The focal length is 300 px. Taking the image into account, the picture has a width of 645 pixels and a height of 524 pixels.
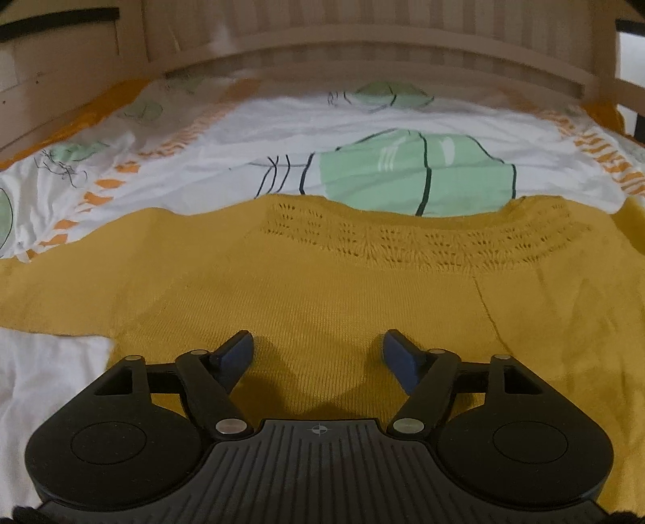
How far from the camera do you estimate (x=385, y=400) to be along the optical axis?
4.33 inches

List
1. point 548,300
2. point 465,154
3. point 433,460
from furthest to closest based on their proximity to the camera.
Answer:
point 465,154 → point 548,300 → point 433,460

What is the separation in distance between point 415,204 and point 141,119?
25.32 inches

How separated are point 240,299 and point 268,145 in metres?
0.25

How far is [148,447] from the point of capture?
0.157 ft

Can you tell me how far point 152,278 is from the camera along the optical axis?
0.561 feet

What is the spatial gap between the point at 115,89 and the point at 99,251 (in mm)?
886

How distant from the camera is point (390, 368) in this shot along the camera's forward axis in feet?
0.40

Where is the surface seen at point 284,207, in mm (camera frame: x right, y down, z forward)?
(-28, -50, 238)

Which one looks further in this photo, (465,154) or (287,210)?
(465,154)

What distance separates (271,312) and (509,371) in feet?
0.36

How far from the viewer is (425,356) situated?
100 millimetres

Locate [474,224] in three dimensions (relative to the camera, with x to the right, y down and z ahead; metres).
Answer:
(0.117, -0.034, 0.202)

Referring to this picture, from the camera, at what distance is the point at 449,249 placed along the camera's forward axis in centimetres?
17.9

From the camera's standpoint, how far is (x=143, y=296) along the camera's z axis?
0.16m

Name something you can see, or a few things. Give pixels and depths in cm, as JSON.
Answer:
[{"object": "sweater", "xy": [323, 290], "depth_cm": 15.9}]

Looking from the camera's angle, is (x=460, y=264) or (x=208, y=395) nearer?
(x=208, y=395)

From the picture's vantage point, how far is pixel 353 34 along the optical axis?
73.7 cm
